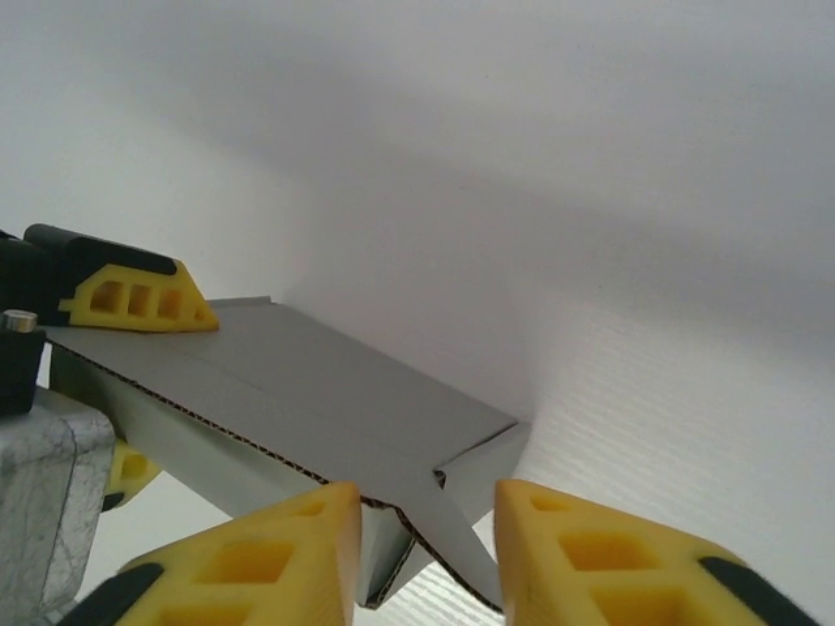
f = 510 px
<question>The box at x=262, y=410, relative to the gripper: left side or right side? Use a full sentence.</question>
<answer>For alignment with the box at x=262, y=410, the direction of travel is left.</answer>
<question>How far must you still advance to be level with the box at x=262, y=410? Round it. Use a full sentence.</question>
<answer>The remaining forward travel before the fingers are even with the box at x=262, y=410 is 0.04 metres.</answer>
